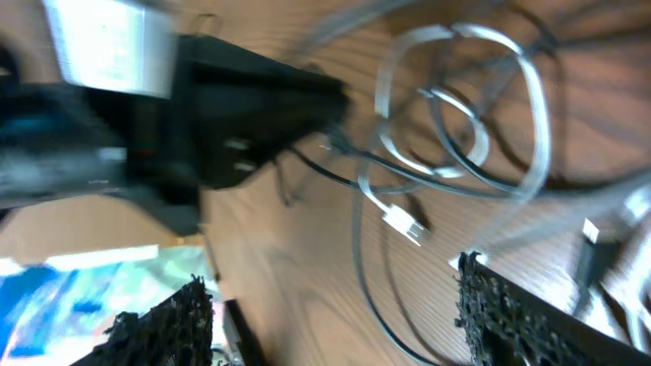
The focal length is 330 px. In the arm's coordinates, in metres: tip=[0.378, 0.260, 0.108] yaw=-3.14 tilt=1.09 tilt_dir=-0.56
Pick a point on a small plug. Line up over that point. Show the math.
Small plug: pixel (399, 219)
Spot straight below the gripper: (536, 263)
Gap right in the image ≈ -0.084 m
Gap up in the image ≈ 0.017 m
Image right, in the arm's axes = (cos(yaw), sin(yaw)) = (cos(-3.14), sin(-3.14)) = (-1.000, -0.002)
Image up, in the arm's axes = (-sin(yaw), cos(yaw)) = (0.002, -1.000)
Move = gap right · image right + gap up · image up = -0.084 · (-1.000, -0.002) + 0.017 · (0.002, -1.000) = (0.084, -0.017) m
New position = tip + move = (0.378, 0.260) + (0.084, -0.017) = (0.462, 0.243) m
Length of the move = √(0.084² + (-0.017)²) = 0.086 m
Lined up to begin with (within 0.02 m)? 0.086 ≥ 0.02, so no
